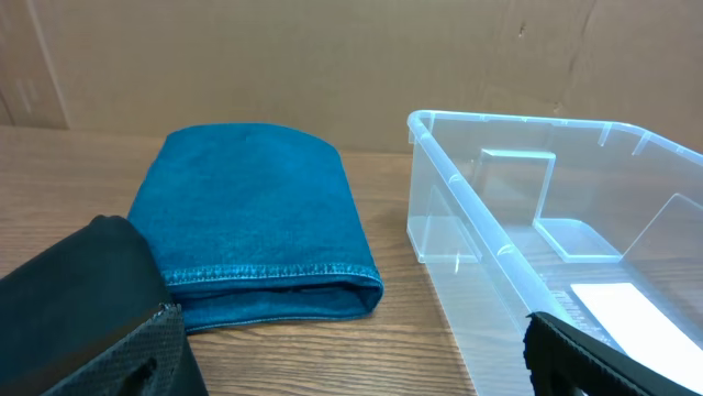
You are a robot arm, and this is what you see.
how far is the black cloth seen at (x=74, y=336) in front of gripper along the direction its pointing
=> 73 millimeters.
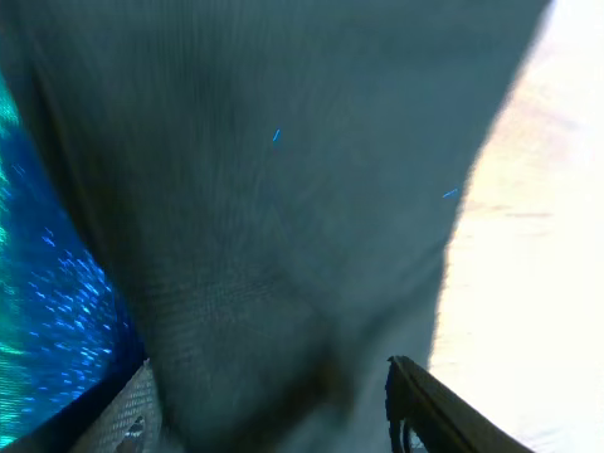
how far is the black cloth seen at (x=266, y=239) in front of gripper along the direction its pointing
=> 131 millimeters.
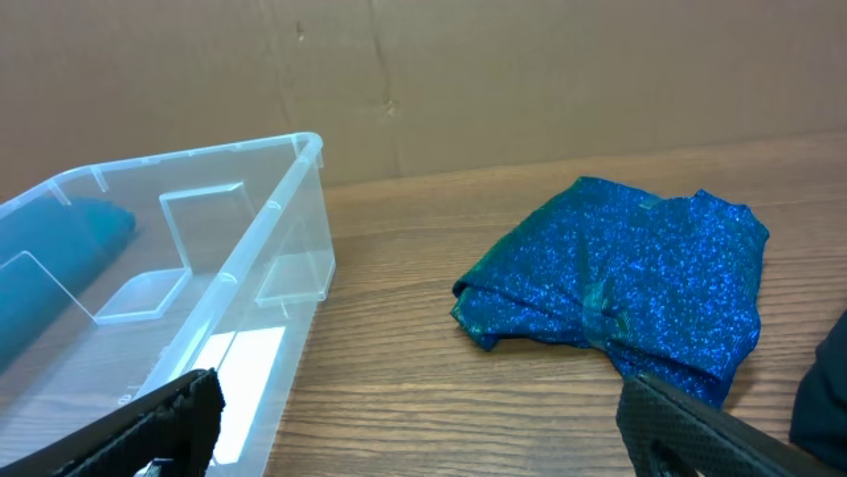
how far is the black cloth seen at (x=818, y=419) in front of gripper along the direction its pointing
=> 98 millimeters.
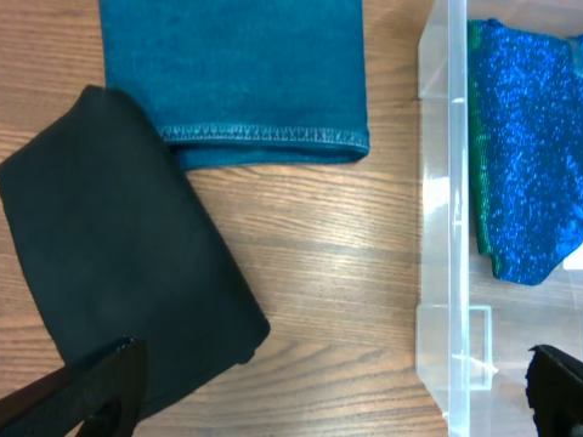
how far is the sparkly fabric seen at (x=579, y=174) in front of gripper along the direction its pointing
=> 265 millimeters.
